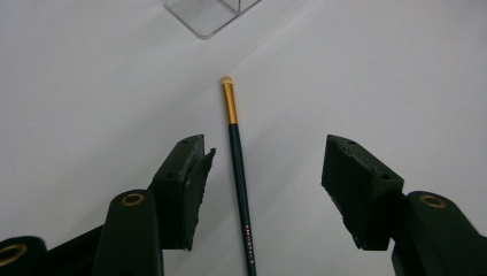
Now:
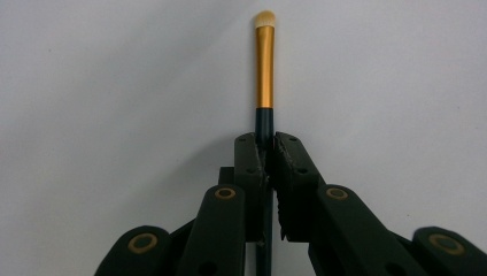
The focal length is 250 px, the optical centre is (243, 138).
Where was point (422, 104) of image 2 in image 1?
[325, 123]
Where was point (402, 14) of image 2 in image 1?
[309, 79]
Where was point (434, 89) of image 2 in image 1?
[331, 116]
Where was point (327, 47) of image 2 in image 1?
[270, 94]
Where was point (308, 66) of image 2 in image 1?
[260, 103]
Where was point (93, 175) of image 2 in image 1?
[127, 164]
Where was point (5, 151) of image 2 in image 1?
[71, 150]
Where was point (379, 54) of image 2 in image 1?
[299, 98]
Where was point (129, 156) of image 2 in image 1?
[151, 153]
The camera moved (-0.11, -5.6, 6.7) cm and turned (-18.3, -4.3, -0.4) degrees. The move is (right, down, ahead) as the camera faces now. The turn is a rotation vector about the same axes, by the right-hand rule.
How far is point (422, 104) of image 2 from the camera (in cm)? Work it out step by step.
In image 1: (325, 123)
Lens distortion: small
Corrected for the turn = (325, 123) rotated by (18.3, 4.3, 0.4) degrees = (354, 37)
Shift in x = 354 - 422 = -68 px
Pixels from centre = 354 - 243 = 111 px
Depth = (focal length * move right - pixels from centre * move ahead) / shift = (250 * (-0.11) - 111 * 6.7) / (-68) = (-27.5 - 743.7) / (-68) = -771.2 / (-68) = 11.3 cm
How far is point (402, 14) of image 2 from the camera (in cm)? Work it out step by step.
In image 1: (309, 79)
Lens distortion: small
Corrected for the turn = (309, 79) rotated by (18.3, 4.3, 0.4) degrees = (342, -18)
Shift in x = 342 - 402 = -60 px
Pixels from centre = 342 - 243 = 99 px
Depth = (focal length * move right - pixels from centre * move ahead) / shift = (250 * (-0.11) - 99 * 6.7) / (-60) = (-27.5 - 663.3) / (-60) = -690.8 / (-60) = 11.5 cm
